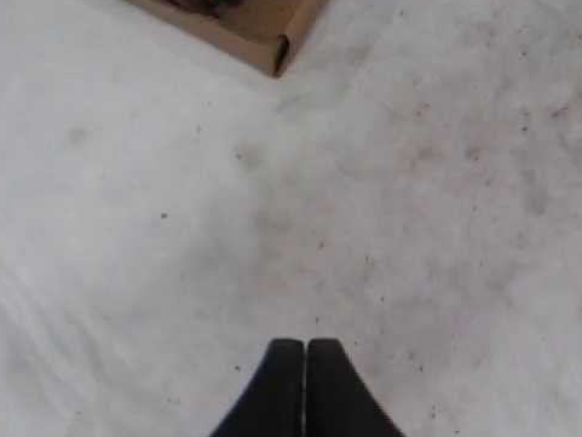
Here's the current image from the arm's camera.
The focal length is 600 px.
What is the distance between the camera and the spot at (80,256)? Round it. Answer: 10 in
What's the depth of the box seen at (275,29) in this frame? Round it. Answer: 11 in
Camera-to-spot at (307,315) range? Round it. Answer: 10 in
